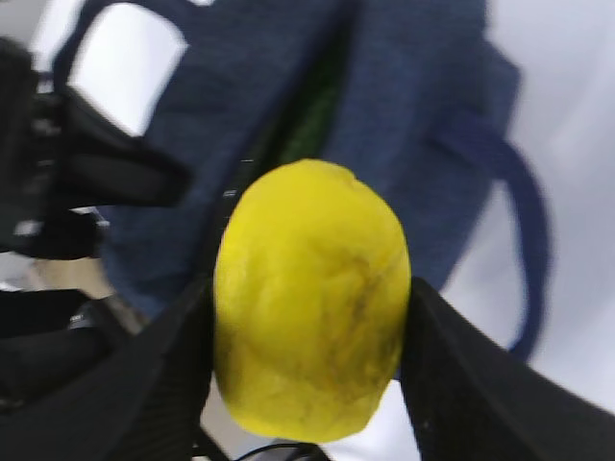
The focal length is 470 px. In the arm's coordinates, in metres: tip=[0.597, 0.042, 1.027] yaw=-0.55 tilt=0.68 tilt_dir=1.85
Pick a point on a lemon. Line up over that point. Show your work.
Lemon: pixel (309, 327)
Spot straight below the gripper: (305, 311)
Offset right in the image: about 0.013 m
Offset up in the image: about 0.001 m
Image right, in the arm's axes = (cos(yaw), sin(yaw)) = (cos(-0.55), sin(-0.55)) = (0.853, -0.523)
Image up, in the arm's axes = (-sin(yaw), cos(yaw)) = (0.523, 0.853)
Move = offset right * image right + offset up * image up = 0.013 * (0.853, -0.523) + 0.001 * (0.523, 0.853) = (0.012, -0.006) m
New position = tip + move = (0.597, 0.042) + (0.012, -0.006) = (0.609, 0.036) m
Distance to move = sqrt(0.012^2 + (-0.006)^2) = 0.013 m
Lined up before moving (within 0.02 m)? 0.013 < 0.02, so yes
